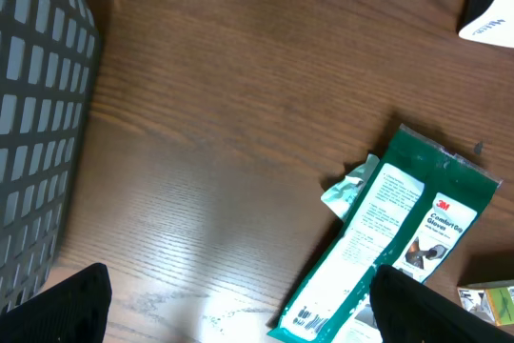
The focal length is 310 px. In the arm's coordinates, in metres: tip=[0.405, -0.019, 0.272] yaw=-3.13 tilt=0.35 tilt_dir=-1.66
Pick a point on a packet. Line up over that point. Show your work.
Packet: at (427, 193)
Going straight down, the gripper lands at: (228, 174)
Gap right in the picture ≈ 0.220 m
Gap up in the picture ≈ -0.016 m
Picture right, in the arm's axes = (cos(yaw), sin(yaw)) = (cos(-3.13), sin(-3.13)) = (-1.000, -0.012)
Picture up, in the arm's axes = (-sin(yaw), cos(yaw)) = (0.012, -1.000)
Move = gap right * picture right + gap up * picture up = 0.220 * (-1.000, -0.012) + (-0.016) * (0.012, -1.000) = (-0.220, 0.013) m
Target = tip + move = (0.405, -0.019) + (-0.220, 0.013) = (0.185, -0.006) m
Distance to move = sqrt((-0.220)^2 + 0.013^2) = 0.220 m
Lined up before moving (within 0.02 m)? 0.220 >= 0.02, so no
